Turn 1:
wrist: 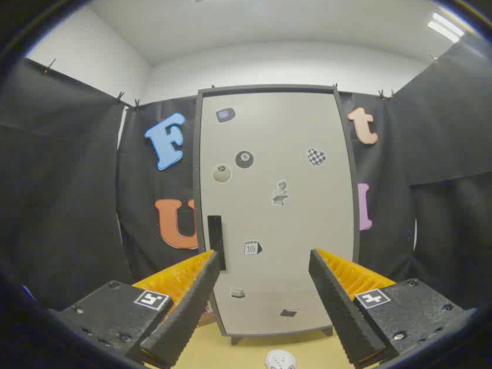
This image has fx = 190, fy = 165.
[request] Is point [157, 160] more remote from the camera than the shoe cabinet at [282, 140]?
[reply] yep
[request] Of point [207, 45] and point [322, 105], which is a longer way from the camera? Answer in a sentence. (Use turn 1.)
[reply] The more distant is point [207, 45].
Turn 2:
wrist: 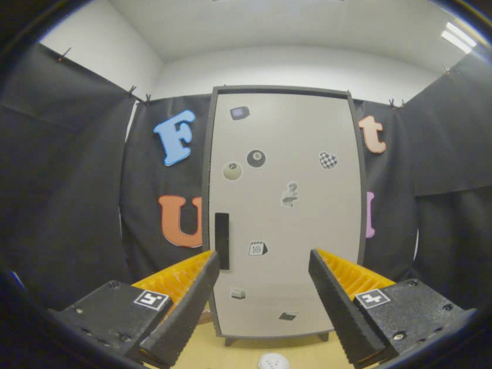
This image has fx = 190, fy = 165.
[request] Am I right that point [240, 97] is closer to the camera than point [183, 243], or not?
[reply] yep
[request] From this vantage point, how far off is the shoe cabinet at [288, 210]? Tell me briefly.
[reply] Looks like 433 millimeters.
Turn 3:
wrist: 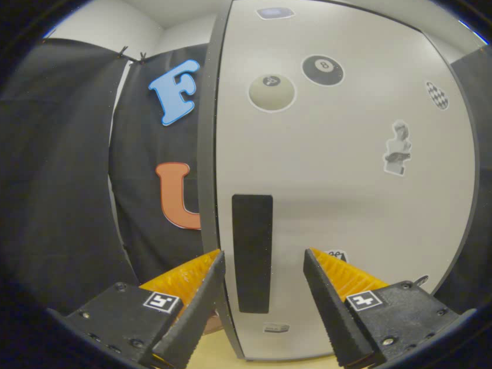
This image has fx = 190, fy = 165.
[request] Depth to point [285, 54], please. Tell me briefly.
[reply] About 157 millimeters from the camera.
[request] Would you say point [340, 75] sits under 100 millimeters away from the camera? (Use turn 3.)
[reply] nope
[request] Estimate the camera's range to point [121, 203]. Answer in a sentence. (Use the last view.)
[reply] That's 785 millimeters.
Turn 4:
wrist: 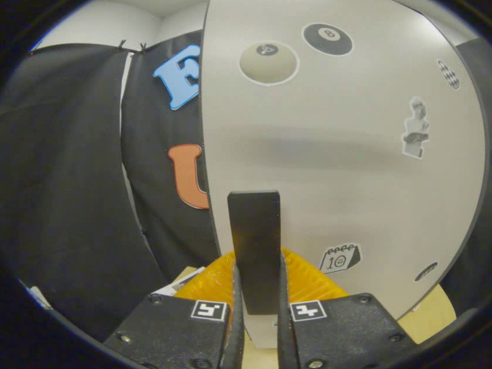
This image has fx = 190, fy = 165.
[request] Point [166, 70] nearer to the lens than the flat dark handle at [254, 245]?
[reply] nope
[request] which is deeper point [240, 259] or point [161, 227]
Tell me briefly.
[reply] Looks like point [161, 227].
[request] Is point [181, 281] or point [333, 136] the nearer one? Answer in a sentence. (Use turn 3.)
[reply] The nearer one is point [181, 281].
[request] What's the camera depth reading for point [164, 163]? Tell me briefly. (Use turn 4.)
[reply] About 777 millimeters from the camera.
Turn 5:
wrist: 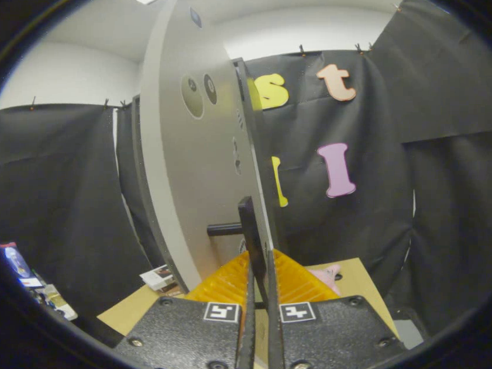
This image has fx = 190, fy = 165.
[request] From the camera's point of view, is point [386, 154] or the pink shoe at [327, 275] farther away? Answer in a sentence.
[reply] I'd go with point [386, 154].
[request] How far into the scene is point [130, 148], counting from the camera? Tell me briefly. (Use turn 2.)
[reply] Looks like 1004 millimeters.
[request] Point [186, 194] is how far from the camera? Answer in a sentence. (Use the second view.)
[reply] Its depth is about 972 millimeters.
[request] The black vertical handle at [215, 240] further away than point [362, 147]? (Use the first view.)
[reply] nope
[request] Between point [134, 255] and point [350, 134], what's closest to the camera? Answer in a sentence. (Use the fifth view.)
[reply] Point [350, 134] is in front.
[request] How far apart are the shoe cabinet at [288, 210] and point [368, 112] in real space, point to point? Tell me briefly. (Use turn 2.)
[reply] Roughly 1126 millimeters.
